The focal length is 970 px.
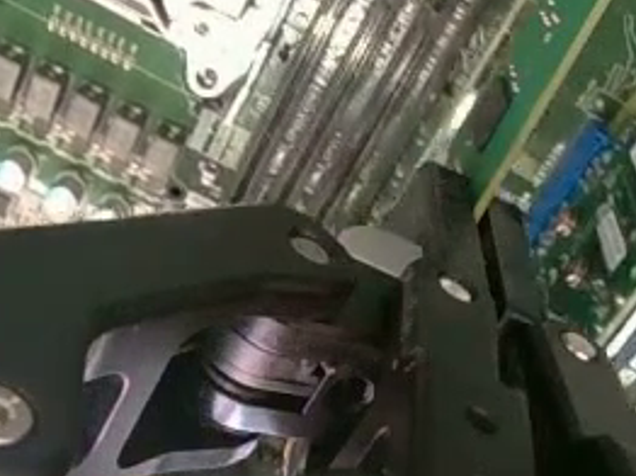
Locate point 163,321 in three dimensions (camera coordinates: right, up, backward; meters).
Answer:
(-0.015, -0.008, -0.098)

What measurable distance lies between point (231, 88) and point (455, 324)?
12.9 cm

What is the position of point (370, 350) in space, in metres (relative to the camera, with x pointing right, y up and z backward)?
(0.007, -0.014, -0.122)

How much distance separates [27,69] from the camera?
0.24 meters

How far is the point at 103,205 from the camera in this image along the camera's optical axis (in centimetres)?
25.0

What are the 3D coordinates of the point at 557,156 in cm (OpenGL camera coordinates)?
(5.8, 2.0, -23.0)

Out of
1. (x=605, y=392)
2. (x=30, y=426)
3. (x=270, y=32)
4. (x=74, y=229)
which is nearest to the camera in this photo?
(x=30, y=426)

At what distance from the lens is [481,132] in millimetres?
174

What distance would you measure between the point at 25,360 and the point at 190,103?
162 mm

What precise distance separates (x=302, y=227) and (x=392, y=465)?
0.139 feet

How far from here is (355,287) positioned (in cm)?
12.4

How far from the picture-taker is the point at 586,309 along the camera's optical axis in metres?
0.18

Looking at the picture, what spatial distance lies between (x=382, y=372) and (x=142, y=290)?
0.108ft

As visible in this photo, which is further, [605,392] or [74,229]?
[605,392]

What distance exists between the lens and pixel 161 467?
10.6cm

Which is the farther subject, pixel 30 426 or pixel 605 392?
pixel 605 392

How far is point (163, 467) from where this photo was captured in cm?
10.7

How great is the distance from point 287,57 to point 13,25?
66 millimetres

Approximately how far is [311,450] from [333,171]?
0.13 metres

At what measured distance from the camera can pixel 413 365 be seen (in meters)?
0.10

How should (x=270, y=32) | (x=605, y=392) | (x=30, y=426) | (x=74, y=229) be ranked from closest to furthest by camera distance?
1. (x=30, y=426)
2. (x=74, y=229)
3. (x=605, y=392)
4. (x=270, y=32)

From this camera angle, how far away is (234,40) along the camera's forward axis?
8.92 inches

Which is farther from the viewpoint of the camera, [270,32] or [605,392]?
[270,32]
